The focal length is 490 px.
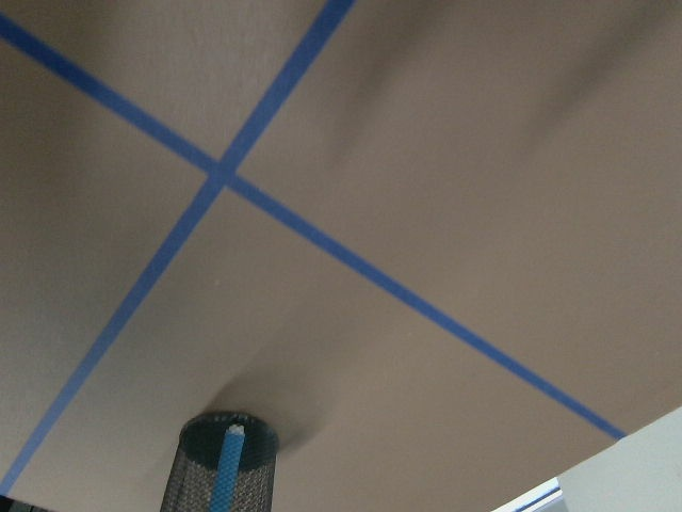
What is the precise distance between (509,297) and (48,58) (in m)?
0.299

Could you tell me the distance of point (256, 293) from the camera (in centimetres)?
32.5

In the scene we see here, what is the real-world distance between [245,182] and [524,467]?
1.213 ft

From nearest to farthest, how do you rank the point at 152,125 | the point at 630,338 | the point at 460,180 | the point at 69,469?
the point at 152,125, the point at 460,180, the point at 630,338, the point at 69,469

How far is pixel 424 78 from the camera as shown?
9.71 inches

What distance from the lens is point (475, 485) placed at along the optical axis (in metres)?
0.468

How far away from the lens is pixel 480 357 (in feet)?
1.199

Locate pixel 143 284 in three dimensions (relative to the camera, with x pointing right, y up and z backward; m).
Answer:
(-0.128, -0.019, -0.318)

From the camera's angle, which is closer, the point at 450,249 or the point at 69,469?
the point at 450,249

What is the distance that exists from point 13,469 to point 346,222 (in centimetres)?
39.2

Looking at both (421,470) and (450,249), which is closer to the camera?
(450,249)

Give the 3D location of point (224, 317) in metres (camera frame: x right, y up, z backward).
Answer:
(-0.080, -0.043, -0.336)

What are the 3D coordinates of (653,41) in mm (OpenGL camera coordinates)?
(152, 104, -238)

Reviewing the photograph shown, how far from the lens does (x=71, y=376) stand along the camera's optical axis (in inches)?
14.47

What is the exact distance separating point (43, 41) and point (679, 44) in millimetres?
307

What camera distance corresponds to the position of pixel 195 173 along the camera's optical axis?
27.4 cm

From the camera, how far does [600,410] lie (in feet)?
1.328

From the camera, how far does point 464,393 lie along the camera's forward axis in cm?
38.9

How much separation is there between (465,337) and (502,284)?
0.052 meters

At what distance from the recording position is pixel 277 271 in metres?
0.315

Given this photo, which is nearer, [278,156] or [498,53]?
[498,53]

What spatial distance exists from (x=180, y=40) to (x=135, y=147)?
64 mm

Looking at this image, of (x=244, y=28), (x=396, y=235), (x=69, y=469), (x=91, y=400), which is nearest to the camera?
(x=244, y=28)
